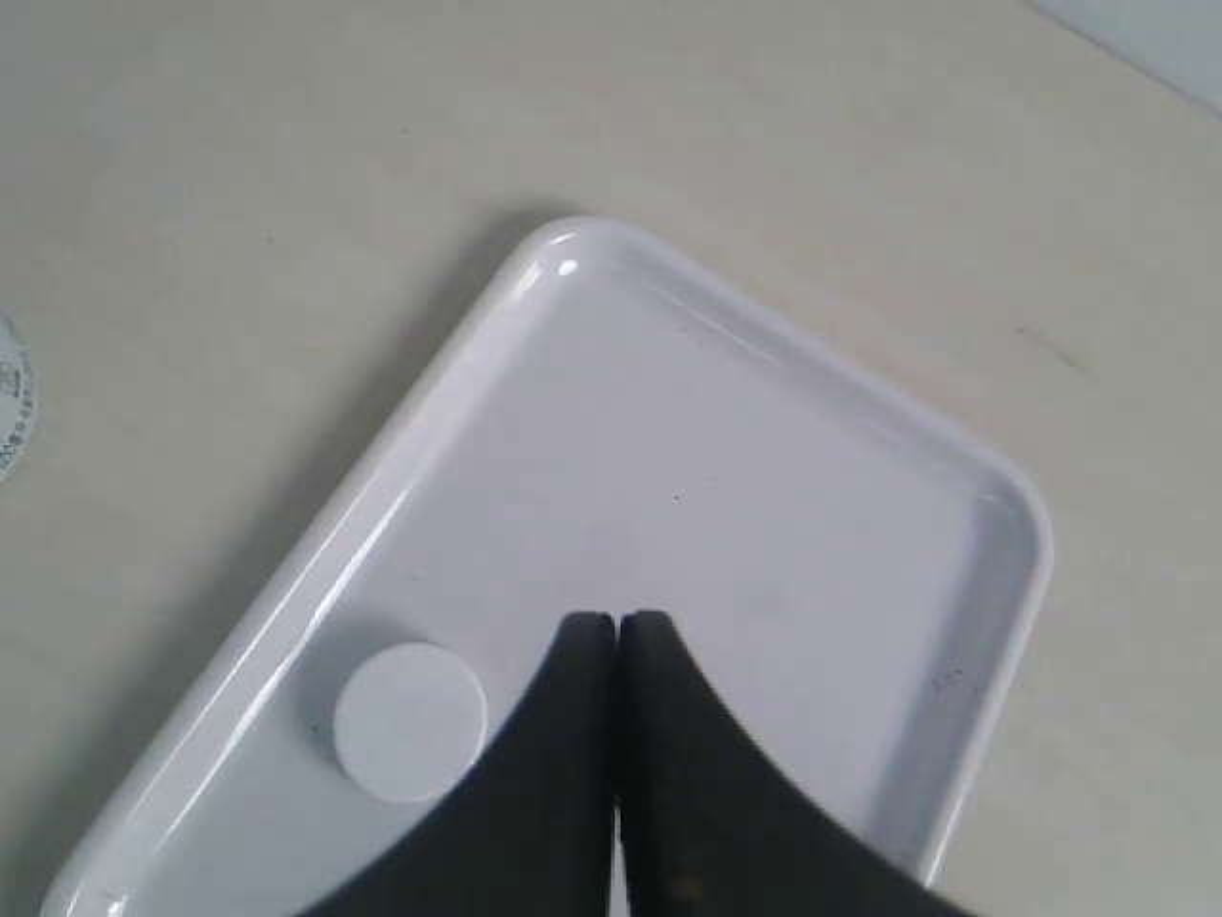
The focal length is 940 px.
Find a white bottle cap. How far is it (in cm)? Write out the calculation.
Location: (413, 705)
Edges: (335, 723), (485, 723)
Apparent span = 485 - 335 = 150 px
Physical span: about 3.9 cm
Distance from the camera = focal length * physical span / apparent span = 940 * 3.9 / 150 = 24.4 cm
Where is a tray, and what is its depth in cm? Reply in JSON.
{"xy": [625, 440], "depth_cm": 29.1}
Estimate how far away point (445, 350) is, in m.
0.282
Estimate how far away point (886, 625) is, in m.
0.290
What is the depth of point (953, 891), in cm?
27.1
